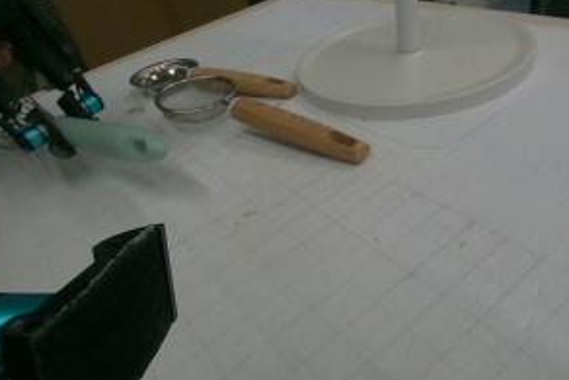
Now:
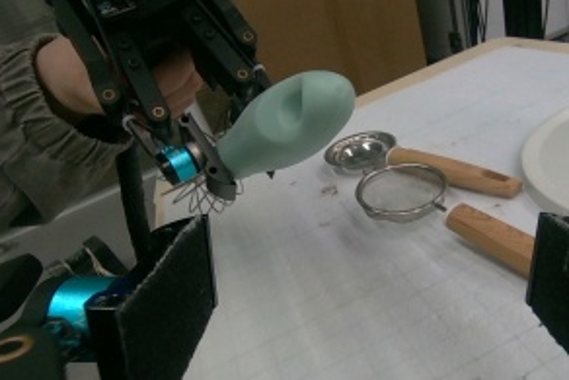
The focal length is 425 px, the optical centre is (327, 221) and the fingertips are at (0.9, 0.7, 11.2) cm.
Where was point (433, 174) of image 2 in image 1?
[226, 83]
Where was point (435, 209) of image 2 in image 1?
[225, 106]
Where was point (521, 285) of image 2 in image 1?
[287, 151]
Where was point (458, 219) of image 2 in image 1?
[240, 108]
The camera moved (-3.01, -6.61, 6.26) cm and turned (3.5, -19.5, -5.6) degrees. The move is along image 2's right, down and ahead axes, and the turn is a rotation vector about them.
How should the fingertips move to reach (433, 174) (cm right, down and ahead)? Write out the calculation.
Match in image 1: (226, 83)
Lens distortion: small
With the camera's turn undone = (226, 83) rotated by (-3.5, 19.5, 5.6) degrees = (385, 111)
Shift in y = 111 - 174 = -63 px
Pixels from centre = 111 - 221 = -110 px
Depth = (focal length * move down - pixels from centre * move ahead) / shift = (425 * (-6.61) - (-110) * 6.26) / (-63) = (-2809.25 - (-688.6)) / (-63) = -2120.65 / (-63) = 33.7 cm
Right of the camera = (x - centre x) * depth / focal length = (433 - 327) * 33.7 / 425 = 8.4 cm
Down from the camera = (y - centre y) * depth / focal length = (174 - 221) * 33.7 / 425 = -3.7 cm
Offset = (right, down, depth) - fingertips = (8.4, -3.7, 33.7) - (0.9, 0.7, 11.2) = (7.5, -4.4, 22.5) cm
Between the fingers? no
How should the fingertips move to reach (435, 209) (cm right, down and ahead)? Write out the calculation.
Match in image 1: (225, 106)
Lens distortion: small
With the camera's turn undone = (225, 106) rotated by (-3.5, 19.5, 5.6) degrees = (382, 133)
Shift in y = 133 - 209 = -76 px
Pixels from centre = 133 - 221 = -88 px
Depth = (focal length * move down - pixels from centre * move ahead) / shift = (425 * (-6.61) - (-88) * 6.26) / (-76) = (-2809.25 - (-550.88)) / (-76) = -2258.37 / (-76) = 29.7 cm
Right of the camera = (x - centre x) * depth / focal length = (435 - 327) * 29.7 / 425 = 7.5 cm
Down from the camera = (y - centre y) * depth / focal length = (209 - 221) * 29.7 / 425 = -0.8 cm
Offset = (right, down, depth) - fingertips = (7.5, -0.8, 29.7) - (0.9, 0.7, 11.2) = (6.6, -1.5, 18.5) cm
Between the fingers? no
